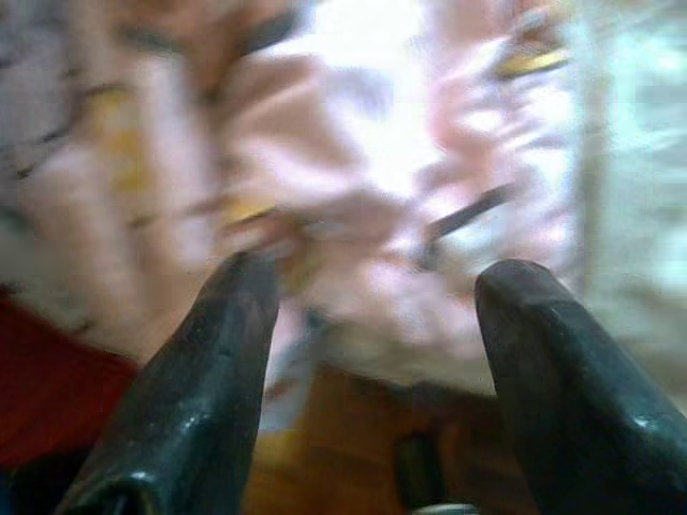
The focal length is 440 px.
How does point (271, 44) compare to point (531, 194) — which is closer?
point (271, 44)

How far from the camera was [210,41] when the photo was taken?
0.179 meters

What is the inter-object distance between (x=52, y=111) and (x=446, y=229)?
0.716ft

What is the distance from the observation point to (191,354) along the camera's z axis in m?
0.062

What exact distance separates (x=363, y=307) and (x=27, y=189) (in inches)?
7.73

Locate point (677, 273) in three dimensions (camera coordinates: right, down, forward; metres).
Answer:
(0.188, 0.009, 0.242)

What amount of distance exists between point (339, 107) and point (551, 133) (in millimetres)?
138

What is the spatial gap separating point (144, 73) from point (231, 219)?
0.076 m

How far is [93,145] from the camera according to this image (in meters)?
0.212

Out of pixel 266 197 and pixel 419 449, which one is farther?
pixel 419 449

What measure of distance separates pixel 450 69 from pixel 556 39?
0.072 meters

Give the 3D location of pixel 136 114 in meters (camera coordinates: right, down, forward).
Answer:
(-0.096, -0.066, 0.196)

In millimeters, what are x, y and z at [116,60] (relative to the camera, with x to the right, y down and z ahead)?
(-105, -90, 194)

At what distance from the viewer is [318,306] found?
0.723 feet

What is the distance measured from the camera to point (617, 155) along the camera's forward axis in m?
0.253

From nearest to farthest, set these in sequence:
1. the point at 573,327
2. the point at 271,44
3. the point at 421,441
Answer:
1. the point at 573,327
2. the point at 271,44
3. the point at 421,441

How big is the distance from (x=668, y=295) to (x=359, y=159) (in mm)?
196

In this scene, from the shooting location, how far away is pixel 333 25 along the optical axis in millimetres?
185

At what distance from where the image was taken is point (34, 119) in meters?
0.227

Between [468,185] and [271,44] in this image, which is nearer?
[271,44]

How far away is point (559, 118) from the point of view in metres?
0.247

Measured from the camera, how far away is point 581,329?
0.218 ft

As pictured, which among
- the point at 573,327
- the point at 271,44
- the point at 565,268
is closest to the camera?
the point at 573,327
